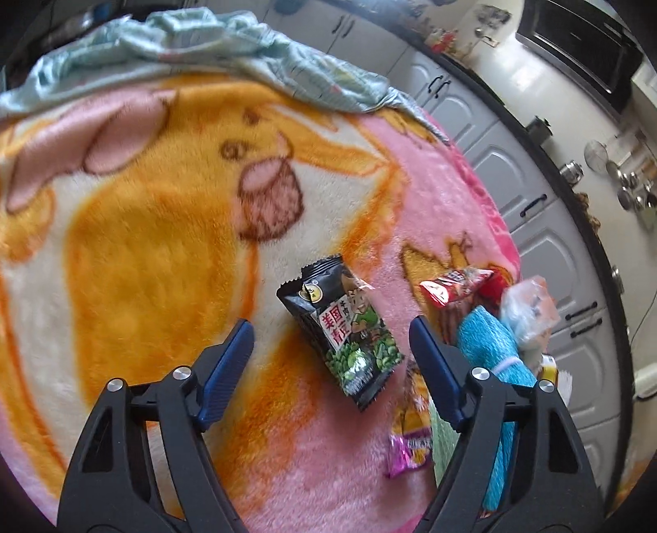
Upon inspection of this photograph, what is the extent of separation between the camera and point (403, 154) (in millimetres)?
299

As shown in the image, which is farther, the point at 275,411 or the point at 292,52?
the point at 292,52

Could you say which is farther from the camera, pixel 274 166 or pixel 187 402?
pixel 274 166

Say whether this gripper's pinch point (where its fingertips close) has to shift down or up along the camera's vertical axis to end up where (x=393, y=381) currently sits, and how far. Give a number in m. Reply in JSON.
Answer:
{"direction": "down", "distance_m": 0.041}

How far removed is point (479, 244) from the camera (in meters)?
0.29

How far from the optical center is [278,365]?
0.384 feet

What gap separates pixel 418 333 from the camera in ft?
0.34

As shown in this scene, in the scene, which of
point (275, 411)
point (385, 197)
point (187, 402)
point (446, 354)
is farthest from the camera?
point (385, 197)

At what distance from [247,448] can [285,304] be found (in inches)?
3.01

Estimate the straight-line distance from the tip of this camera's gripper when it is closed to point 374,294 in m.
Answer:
0.05

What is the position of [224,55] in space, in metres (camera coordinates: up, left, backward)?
(0.246, 0.125, -0.208)

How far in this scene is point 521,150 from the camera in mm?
660

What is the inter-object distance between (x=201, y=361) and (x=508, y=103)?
185.5 cm

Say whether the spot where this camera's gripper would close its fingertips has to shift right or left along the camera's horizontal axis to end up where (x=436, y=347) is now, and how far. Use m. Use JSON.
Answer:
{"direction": "right", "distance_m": 0.043}

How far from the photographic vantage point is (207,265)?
124mm

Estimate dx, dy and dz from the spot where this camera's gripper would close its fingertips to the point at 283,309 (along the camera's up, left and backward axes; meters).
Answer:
(0.009, 0.024, -0.002)

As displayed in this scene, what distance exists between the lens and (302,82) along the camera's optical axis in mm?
245

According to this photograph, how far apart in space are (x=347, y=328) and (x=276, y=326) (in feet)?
0.12

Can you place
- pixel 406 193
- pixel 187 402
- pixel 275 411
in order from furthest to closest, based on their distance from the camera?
pixel 406 193 → pixel 275 411 → pixel 187 402

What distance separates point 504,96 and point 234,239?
1835 mm

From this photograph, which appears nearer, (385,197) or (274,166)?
(274,166)

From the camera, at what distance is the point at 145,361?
0.09 m

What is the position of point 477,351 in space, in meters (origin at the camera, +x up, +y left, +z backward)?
(-0.062, -0.102, -0.143)

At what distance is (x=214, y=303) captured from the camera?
0.385 ft

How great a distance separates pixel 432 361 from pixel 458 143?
1130 mm

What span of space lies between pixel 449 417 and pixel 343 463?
0.248 feet

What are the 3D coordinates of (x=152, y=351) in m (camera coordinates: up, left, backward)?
(-0.042, 0.082, -0.091)
